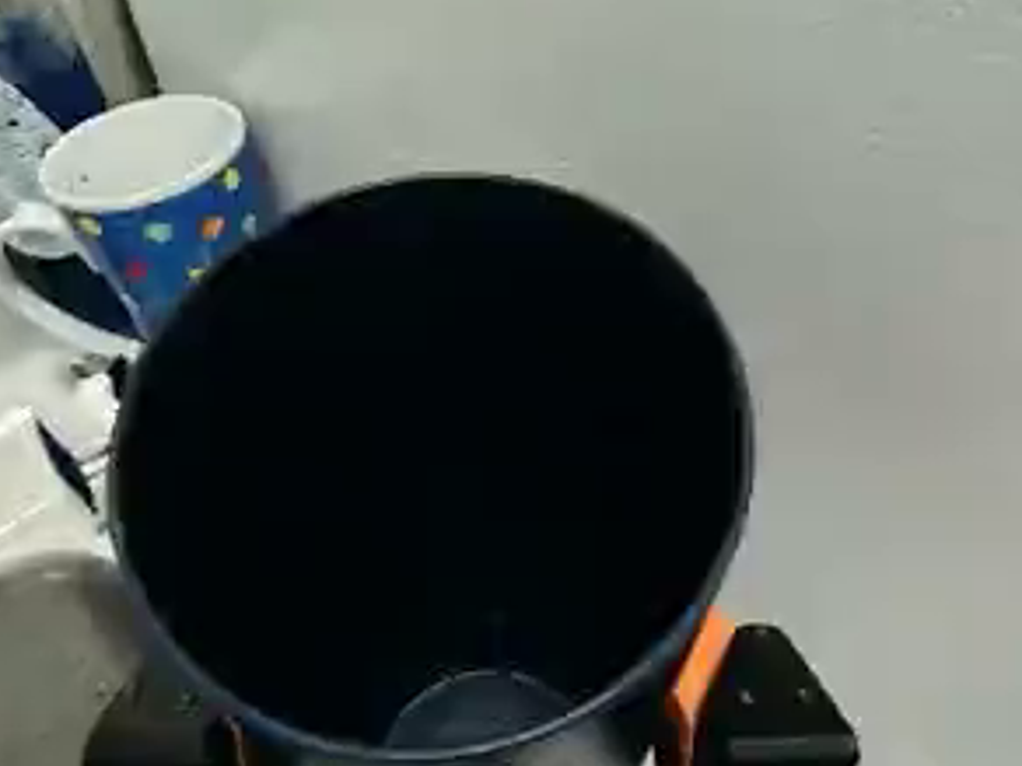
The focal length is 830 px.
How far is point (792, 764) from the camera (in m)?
0.117
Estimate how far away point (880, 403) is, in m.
0.196
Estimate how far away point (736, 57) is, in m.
0.175
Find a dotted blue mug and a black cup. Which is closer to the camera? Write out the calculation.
Dotted blue mug: at (159, 183), depth ≈ 34.9 cm
Black cup: at (439, 428), depth ≈ 15.4 cm
Comparison: 15.4 < 34.9
Closer: black cup
